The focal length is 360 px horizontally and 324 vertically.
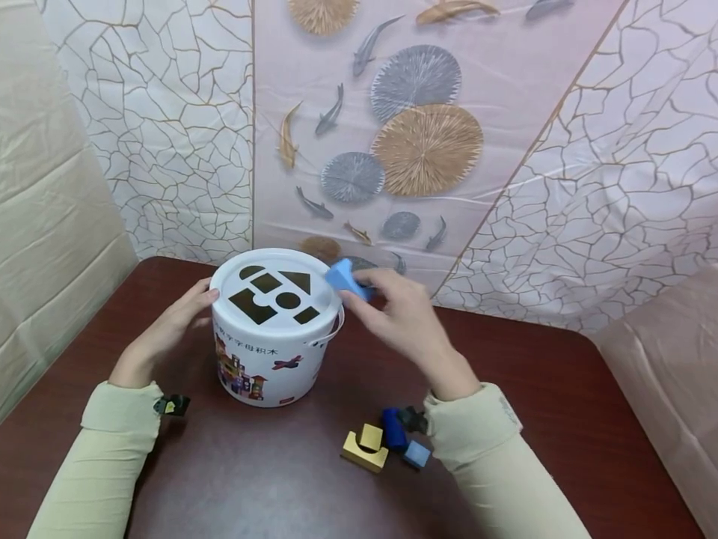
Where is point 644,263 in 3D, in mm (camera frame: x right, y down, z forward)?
(446, -11, 647)

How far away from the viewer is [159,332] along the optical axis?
41.3cm

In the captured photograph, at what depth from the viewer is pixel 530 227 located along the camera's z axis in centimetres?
63.3

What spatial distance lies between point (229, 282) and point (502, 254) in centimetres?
47.8

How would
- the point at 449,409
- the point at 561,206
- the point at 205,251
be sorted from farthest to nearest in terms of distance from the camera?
1. the point at 205,251
2. the point at 561,206
3. the point at 449,409

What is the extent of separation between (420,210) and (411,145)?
13.0cm

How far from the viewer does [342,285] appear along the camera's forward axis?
1.450ft

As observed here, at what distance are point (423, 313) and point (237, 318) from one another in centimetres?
22.3

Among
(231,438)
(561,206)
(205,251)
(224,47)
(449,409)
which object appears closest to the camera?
(449,409)

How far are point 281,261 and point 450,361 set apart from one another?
278 millimetres

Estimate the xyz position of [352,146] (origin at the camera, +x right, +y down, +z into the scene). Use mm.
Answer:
(-11, -200, 536)

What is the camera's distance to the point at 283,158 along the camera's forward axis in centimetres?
55.5

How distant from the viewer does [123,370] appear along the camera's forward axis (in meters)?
0.400

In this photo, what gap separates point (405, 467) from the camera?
0.543 metres

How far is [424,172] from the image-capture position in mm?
566

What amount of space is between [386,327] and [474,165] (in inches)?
12.32

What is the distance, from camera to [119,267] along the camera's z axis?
694 mm

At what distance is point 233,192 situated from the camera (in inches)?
24.51

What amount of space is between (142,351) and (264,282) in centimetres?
18.2

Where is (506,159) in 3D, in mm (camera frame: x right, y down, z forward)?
(205, -173, 548)

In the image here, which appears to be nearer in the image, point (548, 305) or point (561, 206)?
point (561, 206)

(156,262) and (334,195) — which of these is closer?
(334,195)

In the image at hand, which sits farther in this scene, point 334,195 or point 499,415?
point 334,195
